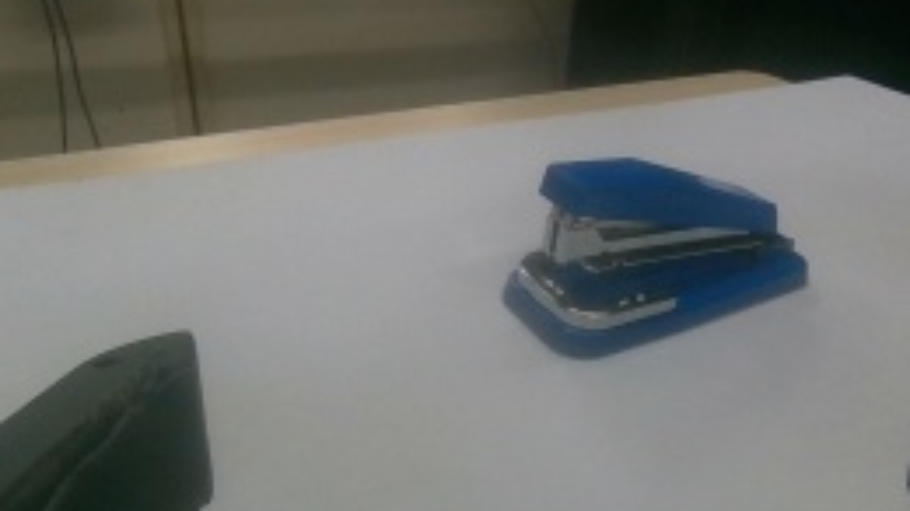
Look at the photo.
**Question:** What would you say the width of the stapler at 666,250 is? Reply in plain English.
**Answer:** The stapler at 666,250 measures 68mm across.

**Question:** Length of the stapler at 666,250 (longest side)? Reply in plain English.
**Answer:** The physical length of the stapler at 666,250 comes to roughly 110mm.

